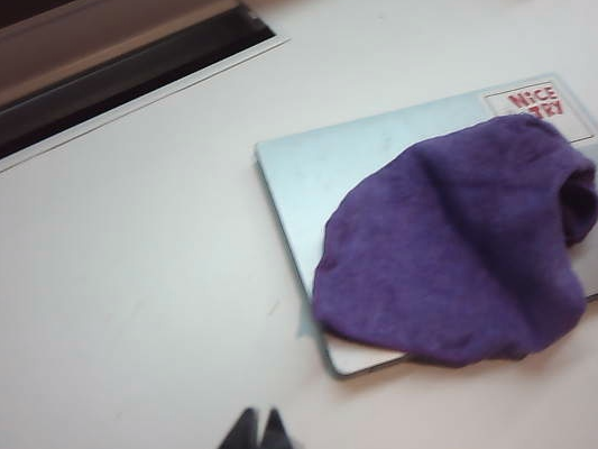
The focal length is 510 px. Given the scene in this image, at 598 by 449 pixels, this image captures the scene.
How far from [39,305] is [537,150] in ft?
1.333

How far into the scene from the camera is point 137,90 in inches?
21.09

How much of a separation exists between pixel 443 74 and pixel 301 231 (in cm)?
26.0

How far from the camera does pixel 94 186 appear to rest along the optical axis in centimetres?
47.3

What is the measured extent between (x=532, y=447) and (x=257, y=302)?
22.7cm

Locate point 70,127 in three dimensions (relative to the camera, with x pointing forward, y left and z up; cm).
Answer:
(50.9, 22.5, 9.6)

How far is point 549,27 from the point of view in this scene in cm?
58.9

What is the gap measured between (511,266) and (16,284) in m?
0.391

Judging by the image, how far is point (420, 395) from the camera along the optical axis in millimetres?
377

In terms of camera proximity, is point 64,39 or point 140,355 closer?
point 140,355

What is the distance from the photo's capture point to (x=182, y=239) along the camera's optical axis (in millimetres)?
445

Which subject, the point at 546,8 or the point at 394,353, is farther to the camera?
the point at 546,8

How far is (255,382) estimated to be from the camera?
0.382 m

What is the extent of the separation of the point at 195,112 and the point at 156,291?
0.195m

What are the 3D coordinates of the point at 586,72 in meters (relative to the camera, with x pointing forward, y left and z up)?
(0.552, -0.313, 0.166)

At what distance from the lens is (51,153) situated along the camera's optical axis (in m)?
0.493

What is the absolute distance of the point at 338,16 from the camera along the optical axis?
597 mm

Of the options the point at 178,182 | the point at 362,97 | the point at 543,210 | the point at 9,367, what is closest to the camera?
the point at 543,210

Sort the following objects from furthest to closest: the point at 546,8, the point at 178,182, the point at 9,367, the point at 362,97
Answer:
the point at 546,8 > the point at 362,97 > the point at 178,182 > the point at 9,367

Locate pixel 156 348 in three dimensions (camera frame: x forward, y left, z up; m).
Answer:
(0.396, 0.110, -0.096)

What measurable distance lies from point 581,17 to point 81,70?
22.62 inches

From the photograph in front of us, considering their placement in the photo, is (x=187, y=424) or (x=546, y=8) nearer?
(x=187, y=424)

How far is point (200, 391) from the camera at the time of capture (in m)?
0.380
